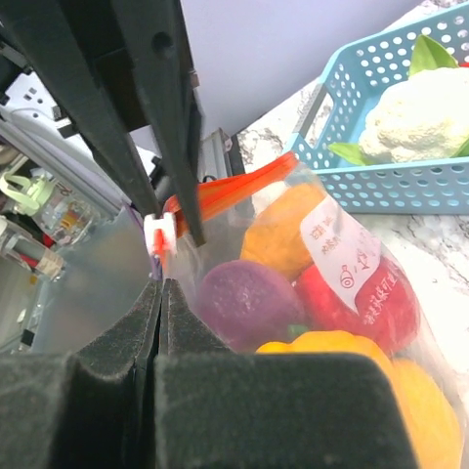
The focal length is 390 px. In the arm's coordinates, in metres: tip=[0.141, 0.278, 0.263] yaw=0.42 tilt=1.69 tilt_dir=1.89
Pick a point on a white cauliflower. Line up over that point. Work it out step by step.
White cauliflower: pixel (424, 116)
Where the gripper would land: (386, 461)
Gap right in the image: about 0.157 m
Gap up in the image: about 0.222 m
Image right, in the arm's axes = (cos(yaw), sin(yaw)) = (cos(0.42), sin(0.42)) = (0.913, 0.408)
Image up, in the arm's axes = (-sin(yaw), cos(yaw)) = (-0.408, 0.913)
Move = gap right * image right + gap up * image up = 0.157 * (0.913, 0.408) + 0.222 * (-0.408, 0.913) = (0.053, 0.267) m
New position = tip + move = (0.141, 0.278) + (0.053, 0.267) = (0.194, 0.545) m
Length of the move = sqrt(0.053^2 + 0.267^2) = 0.272 m
Lined up before moving (within 0.02 m)? 0.272 >= 0.02, so no
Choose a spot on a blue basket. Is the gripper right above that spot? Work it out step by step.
Blue basket: pixel (452, 186)
Where the gripper would land: (386, 461)
Gap right in the image: about 0.142 m
Gap up in the image: about 0.162 m
Image right, in the arm's axes = (cos(yaw), sin(yaw)) = (cos(0.42), sin(0.42)) = (0.913, 0.408)
Image up, in the arm's axes = (-sin(yaw), cos(yaw)) = (-0.408, 0.913)
Move = gap right * image right + gap up * image up = 0.142 * (0.913, 0.408) + 0.162 * (-0.408, 0.913) = (0.064, 0.206) m
New position = tip + move = (0.141, 0.278) + (0.064, 0.206) = (0.205, 0.484) m
Length of the move = sqrt(0.064^2 + 0.206^2) = 0.216 m
Lined up (within 0.02 m)? 0.216 >= 0.02, so no
